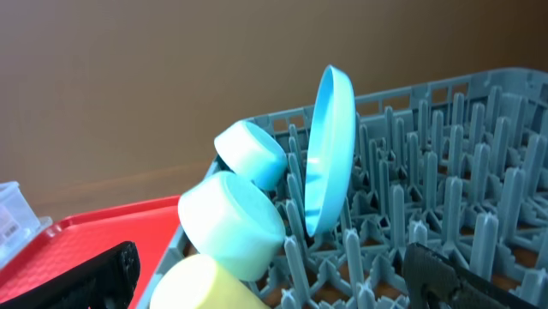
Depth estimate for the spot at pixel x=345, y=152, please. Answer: 229 mm
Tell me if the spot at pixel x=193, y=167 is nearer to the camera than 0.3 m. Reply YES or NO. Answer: NO
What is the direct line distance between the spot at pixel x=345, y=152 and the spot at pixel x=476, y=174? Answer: 202 mm
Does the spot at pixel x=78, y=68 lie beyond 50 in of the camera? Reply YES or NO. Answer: NO
